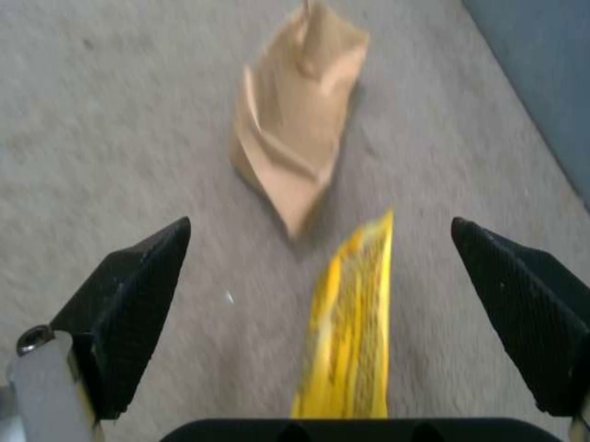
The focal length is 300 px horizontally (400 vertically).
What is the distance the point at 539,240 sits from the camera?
0.823ft

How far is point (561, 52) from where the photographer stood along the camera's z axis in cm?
34.2

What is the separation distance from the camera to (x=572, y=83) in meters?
0.327

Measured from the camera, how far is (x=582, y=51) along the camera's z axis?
321 millimetres

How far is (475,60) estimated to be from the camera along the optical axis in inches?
16.40

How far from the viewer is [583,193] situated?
30.2cm

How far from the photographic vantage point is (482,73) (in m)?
0.400

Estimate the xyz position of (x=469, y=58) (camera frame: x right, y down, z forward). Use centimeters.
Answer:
(24.6, -17.4, 41.5)

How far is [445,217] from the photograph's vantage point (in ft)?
0.792

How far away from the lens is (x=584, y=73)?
1.041 ft
